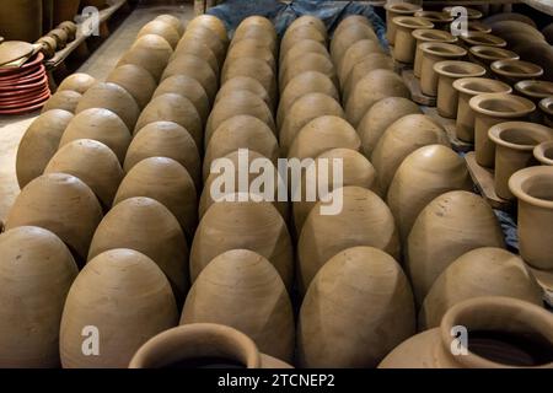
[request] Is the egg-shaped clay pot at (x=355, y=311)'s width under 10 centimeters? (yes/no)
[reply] No
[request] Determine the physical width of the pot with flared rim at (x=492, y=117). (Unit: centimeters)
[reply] Approximately 17 centimeters
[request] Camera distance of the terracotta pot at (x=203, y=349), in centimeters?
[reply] Approximately 152 centimeters
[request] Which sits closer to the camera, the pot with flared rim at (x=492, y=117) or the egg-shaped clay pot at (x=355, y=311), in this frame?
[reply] The egg-shaped clay pot
